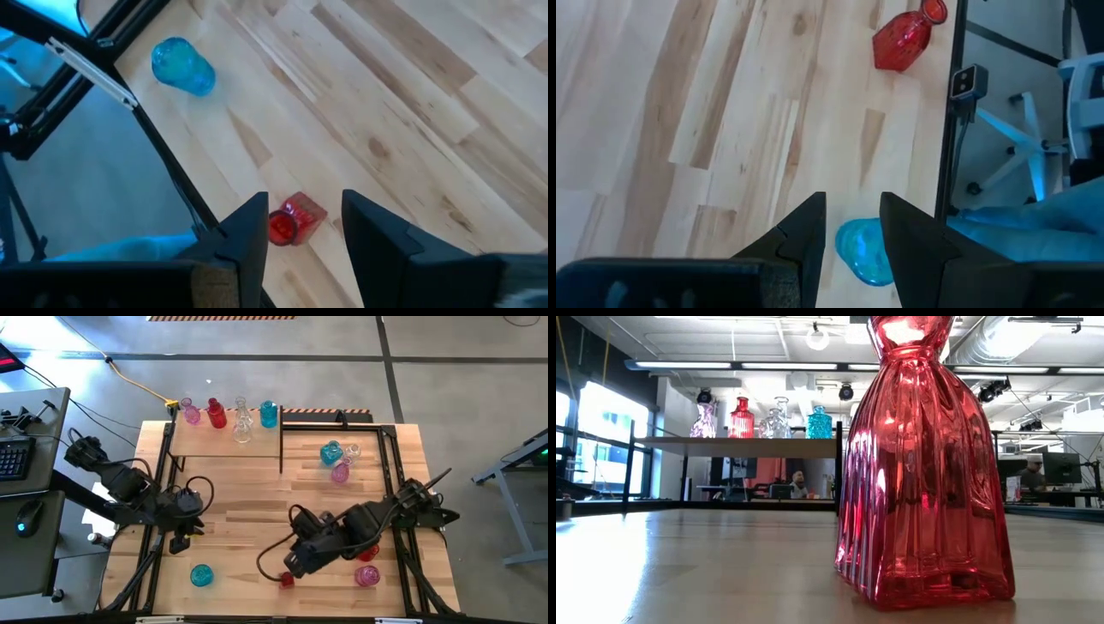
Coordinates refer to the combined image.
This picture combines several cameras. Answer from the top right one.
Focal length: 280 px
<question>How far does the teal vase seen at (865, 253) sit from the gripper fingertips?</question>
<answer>approximately 0.186 m</answer>
